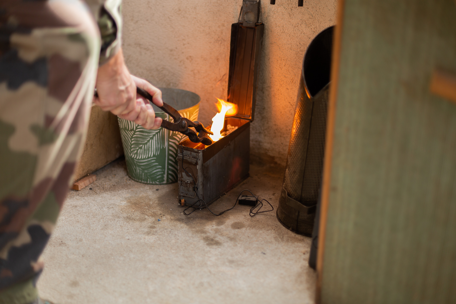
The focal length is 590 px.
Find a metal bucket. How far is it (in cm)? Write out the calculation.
Position in the image: (307, 139)
Opposite edges: (295, 230), (324, 30)
Apparent size = sqrt((324 - 295)^2 + (230 - 30)^2) = 202 px
Actual size ≈ 41.9 cm
Distance = focal length * actual size / apparent size = 590 * 41.9 / 202 = 122.4 cm
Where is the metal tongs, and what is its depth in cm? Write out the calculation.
Position in the image: (181, 123)
Opposite edges: (136, 91), (211, 144)
Apparent size = sqrt((211 - 136)^2 + (144 - 91)^2) = 92 px
Actual size ≈ 19.3 cm
Distance = focal length * actual size / apparent size = 590 * 19.3 / 92 = 123.8 cm
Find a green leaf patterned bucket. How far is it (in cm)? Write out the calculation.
Position in the image: (158, 141)
Opposite edges: (136, 180), (185, 90)
Apparent size = sqrt((185 - 136)^2 + (180 - 90)^2) = 102 px
Actual size ≈ 24.9 cm
Distance = focal length * actual size / apparent size = 590 * 24.9 / 102 = 144.0 cm
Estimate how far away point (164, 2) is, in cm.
152.9
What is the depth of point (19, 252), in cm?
88.2
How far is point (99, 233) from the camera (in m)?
1.252
